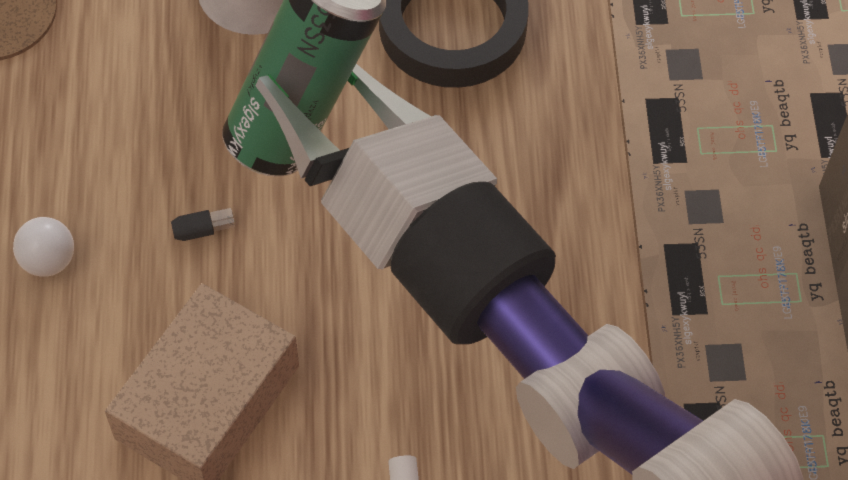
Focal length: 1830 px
Does point (x=792, y=238) lie farther from the camera than the ball near (x=43, y=246)? yes
Judge whether the box near (x=203, y=387) lies more than 2m away from the camera. no
Based on this photo, what's the distance between point (x=792, y=238) and the plug near (x=201, y=224)? (in m) 1.0
How far is the box near (x=203, y=387) from point (x=329, y=340)? (in m) 0.1
From point (x=72, y=243), how far is point (x=275, y=24)? (in m) 0.3
Find the distance between the plug near (x=201, y=224) and the camera. (in m) 1.2
How far does the camera sit from point (x=72, y=243)? (in m) 1.2
